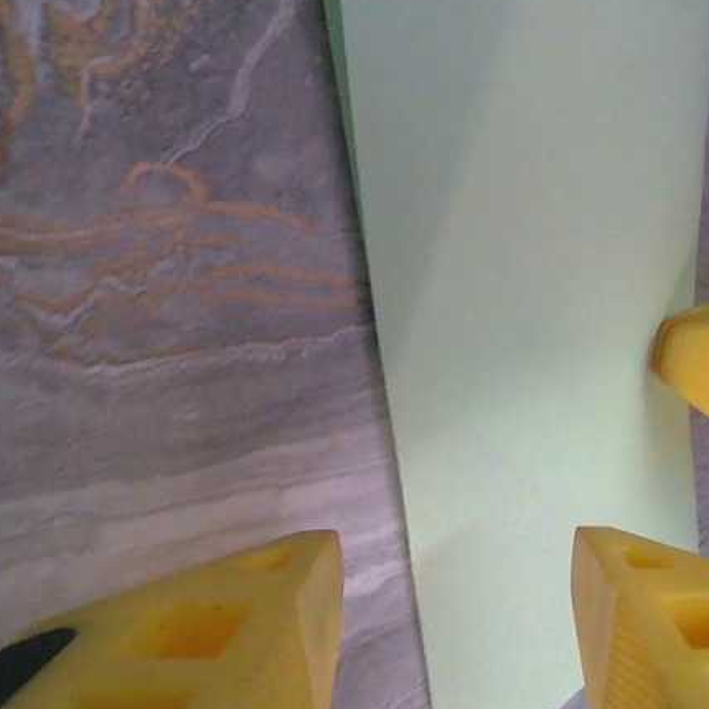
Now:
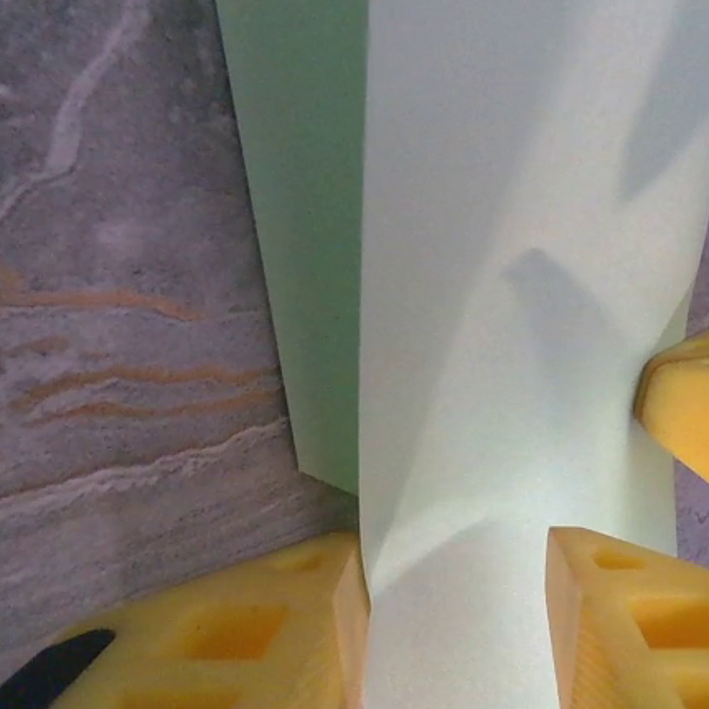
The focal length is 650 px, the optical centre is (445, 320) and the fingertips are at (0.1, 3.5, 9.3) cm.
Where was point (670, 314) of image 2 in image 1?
[676, 276]
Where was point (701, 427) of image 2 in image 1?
out of view
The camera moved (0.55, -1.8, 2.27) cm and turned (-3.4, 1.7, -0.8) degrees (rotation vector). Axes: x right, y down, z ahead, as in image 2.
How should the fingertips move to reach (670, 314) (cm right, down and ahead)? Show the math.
In image 1: (676, 276)
Lens distortion: small
With the camera's turn undone = (676, 276) rotated by (3.4, -1.7, 0.8) degrees = (657, 241)
Parallax in y = 241 - 314 = -73 px
Pixels from centre = 241 - 320 = -79 px
Depth = (focal length * move down - pixels from centre * move ahead) / parallax = (650 * (-1.8) - (-79) * 2.27) / (-73) = (-1170 - (-179.33)) / (-73) = -990.67 / (-73) = 13.6 cm
Right of the camera = (x - centre x) * depth / focal length = (670 - 445) * 13.6 / 650 = 4.7 cm
Down from the camera = (y - centre y) * depth / focal length = (314 - 320) * 13.6 / 650 = -0.1 cm
Offset = (right, down, depth) - fingertips = (4.7, -0.1, 13.6) - (0.1, 3.5, 9.3) = (4.6, -3.6, 4.3) cm
Between the fingers? no
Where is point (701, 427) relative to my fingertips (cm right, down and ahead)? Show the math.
In image 1: out of view, so can't triangulate
Estimated depth ≈ 12.7 cm
Right of the camera = (x - centre x) * depth / focal length = (701 - 445) * 12.7 / 650 = 5.0 cm
Down from the camera = (y - centre y) * depth / focal length = (427 - 320) * 12.7 / 650 = 2.1 cm
Offset = (right, down, depth) - fingertips = (5.0, 2.1, 12.7) - (0.1, 3.5, 9.3) = (4.9, -1.4, 3.4) cm
Between the fingers? no
